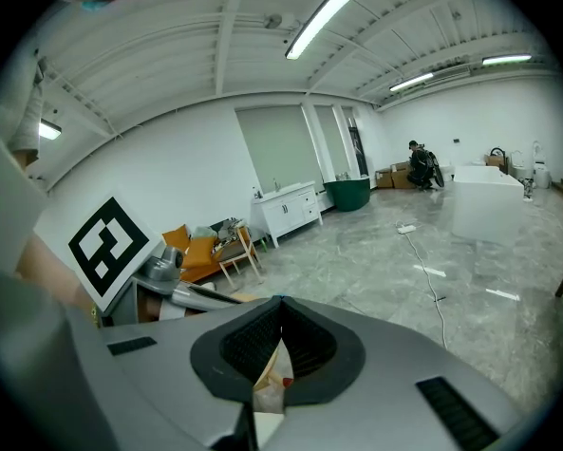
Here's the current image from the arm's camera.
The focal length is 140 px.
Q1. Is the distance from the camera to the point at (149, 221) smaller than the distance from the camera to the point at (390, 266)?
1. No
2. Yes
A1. 1. No

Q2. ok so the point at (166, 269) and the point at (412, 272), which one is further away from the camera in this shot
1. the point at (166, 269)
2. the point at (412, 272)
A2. 2. the point at (412, 272)

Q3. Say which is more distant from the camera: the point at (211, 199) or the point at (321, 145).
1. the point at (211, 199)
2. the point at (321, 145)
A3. 2. the point at (321, 145)

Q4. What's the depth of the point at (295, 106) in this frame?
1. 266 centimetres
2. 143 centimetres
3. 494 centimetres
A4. 1. 266 centimetres

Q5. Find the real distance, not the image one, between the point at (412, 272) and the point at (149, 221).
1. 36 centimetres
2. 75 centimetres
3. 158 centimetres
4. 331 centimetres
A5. 4. 331 centimetres

